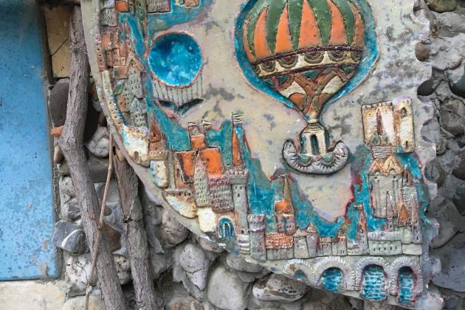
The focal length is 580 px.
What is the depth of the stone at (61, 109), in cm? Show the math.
Endpoints: (59, 79), (85, 143)
True span: about 9.0 cm
Span in the image = sqrt((85 - 59)^2 + (143 - 79)^2) = 69 px
Distance = focal length * true span / span in the image = 580 * 9.0 / 69 = 75.7 cm
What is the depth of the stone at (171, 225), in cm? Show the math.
Endpoints: (161, 210), (187, 236)
True span: about 5.3 cm
Span in the image = sqrt((187 - 161)^2 + (236 - 210)^2) = 37 px
Distance = focal length * true span / span in the image = 580 * 5.3 / 37 = 83.1 cm
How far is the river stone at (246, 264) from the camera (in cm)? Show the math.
Endpoints: (225, 257), (265, 273)
True span: about 6.4 cm
Span in the image = sqrt((265 - 225)^2 + (273 - 257)^2) = 43 px
Distance = focal length * true span / span in the image = 580 * 6.4 / 43 = 86.3 cm
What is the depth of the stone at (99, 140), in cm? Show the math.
Endpoints: (99, 126), (99, 157)
True span: about 4.6 cm
Span in the image = 157 - 126 = 31 px
Distance = focal length * true span / span in the image = 580 * 4.6 / 31 = 86.1 cm
